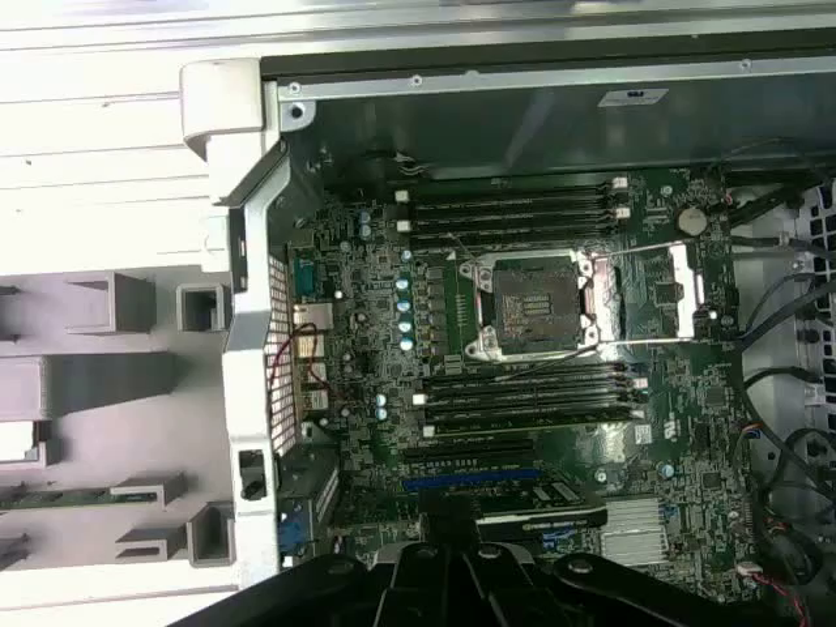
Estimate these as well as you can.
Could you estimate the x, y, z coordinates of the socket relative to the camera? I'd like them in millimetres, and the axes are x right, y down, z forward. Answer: (79, -16, 358)
